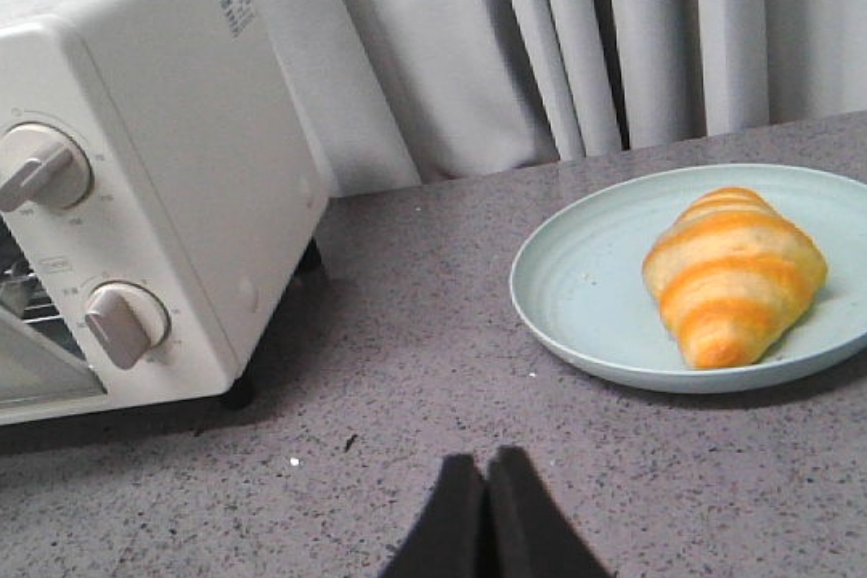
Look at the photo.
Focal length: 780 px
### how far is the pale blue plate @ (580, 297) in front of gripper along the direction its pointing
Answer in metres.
Around 0.311 m forward.

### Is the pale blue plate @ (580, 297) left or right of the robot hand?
I'm going with right.

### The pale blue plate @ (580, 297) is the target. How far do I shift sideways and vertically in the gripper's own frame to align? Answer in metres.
The gripper should go 0.053 m right and 0.084 m down.

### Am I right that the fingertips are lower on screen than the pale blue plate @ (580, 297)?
Yes.

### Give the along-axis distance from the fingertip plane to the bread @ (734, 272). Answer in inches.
Around 9.3 in forward.

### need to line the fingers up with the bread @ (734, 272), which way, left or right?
That's right.

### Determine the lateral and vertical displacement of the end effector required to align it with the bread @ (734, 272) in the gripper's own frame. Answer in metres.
Aligning the claw with the bread @ (734, 272) in the end effector's frame takes 0.112 m right and 0.044 m down.

